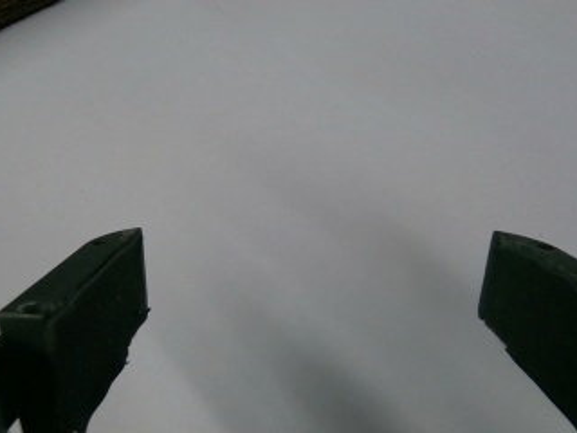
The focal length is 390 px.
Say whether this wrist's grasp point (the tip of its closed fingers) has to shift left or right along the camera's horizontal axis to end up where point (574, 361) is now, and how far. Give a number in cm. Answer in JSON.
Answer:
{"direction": "right", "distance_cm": 4.5}

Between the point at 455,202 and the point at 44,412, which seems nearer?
the point at 44,412

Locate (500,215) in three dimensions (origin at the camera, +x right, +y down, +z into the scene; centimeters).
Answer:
(9.8, 0.0, 18.5)

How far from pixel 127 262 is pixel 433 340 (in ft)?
0.407

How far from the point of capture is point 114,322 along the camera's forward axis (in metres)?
0.075

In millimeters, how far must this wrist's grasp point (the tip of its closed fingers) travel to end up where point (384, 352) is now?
71

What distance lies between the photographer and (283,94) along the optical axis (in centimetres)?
23.8

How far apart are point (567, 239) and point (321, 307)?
0.113 meters

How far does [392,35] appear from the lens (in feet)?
0.863

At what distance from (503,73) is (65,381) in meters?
0.266

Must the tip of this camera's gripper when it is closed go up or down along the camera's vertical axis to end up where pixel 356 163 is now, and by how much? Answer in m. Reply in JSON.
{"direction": "up", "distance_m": 0.034}

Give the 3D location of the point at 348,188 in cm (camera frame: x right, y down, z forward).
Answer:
(3.0, -1.4, 19.8)

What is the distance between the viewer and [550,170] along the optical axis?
19.7 cm

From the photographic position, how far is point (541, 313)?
0.251 feet

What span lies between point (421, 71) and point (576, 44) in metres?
0.099

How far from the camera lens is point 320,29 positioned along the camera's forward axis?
27.1 centimetres

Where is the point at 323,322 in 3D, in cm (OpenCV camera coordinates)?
(1.4, 4.3, 16.2)

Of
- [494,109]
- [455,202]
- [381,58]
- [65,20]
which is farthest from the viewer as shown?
[65,20]

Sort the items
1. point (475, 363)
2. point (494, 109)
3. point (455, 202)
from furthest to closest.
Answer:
point (494, 109) > point (455, 202) > point (475, 363)

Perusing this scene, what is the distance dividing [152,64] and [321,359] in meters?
0.222

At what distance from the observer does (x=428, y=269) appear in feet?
0.564

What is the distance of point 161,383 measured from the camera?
0.152 m

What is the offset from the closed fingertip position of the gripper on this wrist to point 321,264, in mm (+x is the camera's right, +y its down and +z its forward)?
(10, 15, 63)

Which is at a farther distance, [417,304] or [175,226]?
[175,226]

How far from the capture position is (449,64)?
24.4 cm

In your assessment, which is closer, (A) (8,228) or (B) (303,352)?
(B) (303,352)

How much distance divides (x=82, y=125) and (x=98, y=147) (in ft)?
0.081
